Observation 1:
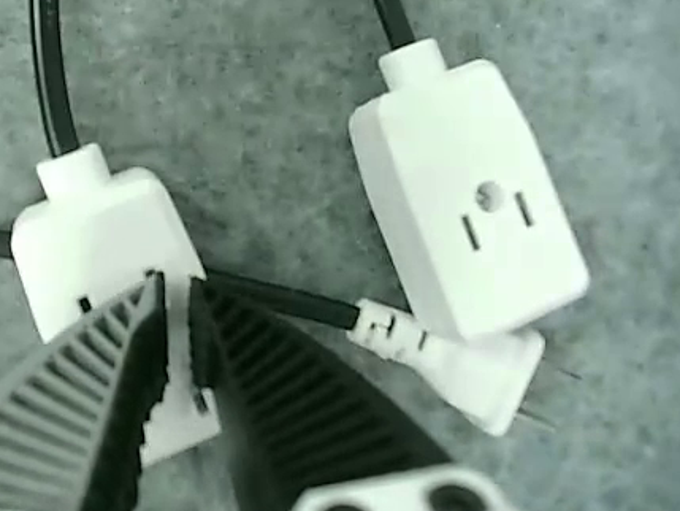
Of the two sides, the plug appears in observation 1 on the right.
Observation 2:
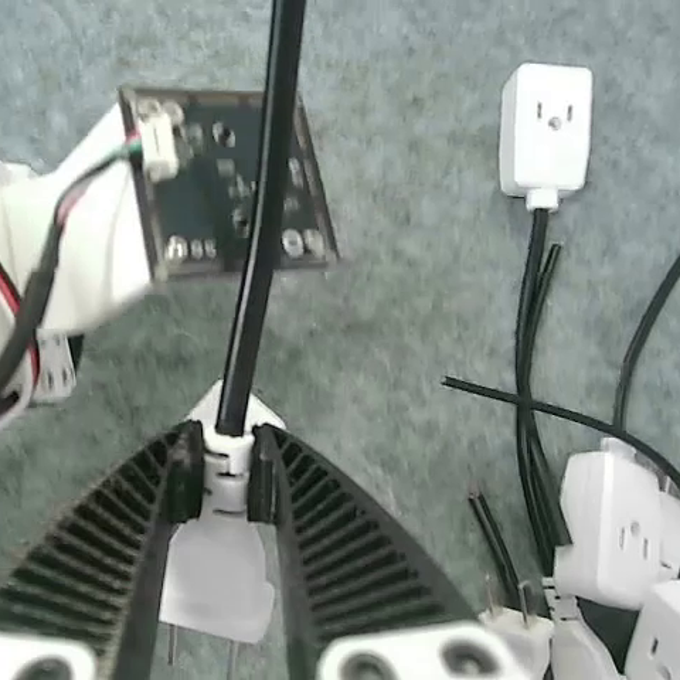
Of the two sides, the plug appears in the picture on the right.
